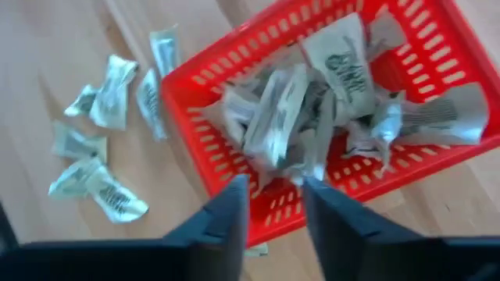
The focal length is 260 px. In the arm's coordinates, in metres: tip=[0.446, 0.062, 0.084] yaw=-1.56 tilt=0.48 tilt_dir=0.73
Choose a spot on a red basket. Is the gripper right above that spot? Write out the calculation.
Red basket: at (431, 19)
Where the gripper would land: (298, 170)
Gap right in the picture ~ 0.069 m
Gap up in the picture ~ 0.078 m
Picture right, in the arm's axes = (cos(yaw), sin(yaw)) = (cos(-1.56), sin(-1.56)) = (0.011, -1.000)
Picture up, in the arm's axes = (-sin(yaw), cos(yaw)) = (1.000, 0.011)
Move = gap right * picture right + gap up * picture up = 0.069 * (0.011, -1.000) + 0.078 * (1.000, 0.011) = (0.079, -0.068) m
Goal = tip + move = (0.446, 0.062) + (0.079, -0.068) = (0.525, -0.006) m
Length of the move = sqrt(0.079**2 + (-0.068)**2) = 0.104 m
Lined up (within 0.02 m)? 0.104 >= 0.02, so no
